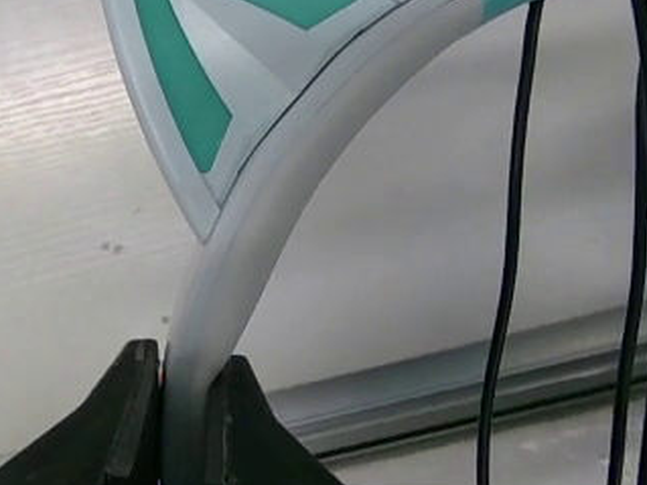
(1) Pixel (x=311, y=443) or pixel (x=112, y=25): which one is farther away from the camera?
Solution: pixel (x=311, y=443)
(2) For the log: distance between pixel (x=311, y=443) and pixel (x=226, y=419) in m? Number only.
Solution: 0.281
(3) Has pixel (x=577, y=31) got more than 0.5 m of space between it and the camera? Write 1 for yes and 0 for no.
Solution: 0
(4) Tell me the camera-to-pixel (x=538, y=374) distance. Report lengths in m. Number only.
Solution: 0.382
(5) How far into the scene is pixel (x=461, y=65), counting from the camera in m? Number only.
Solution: 0.353
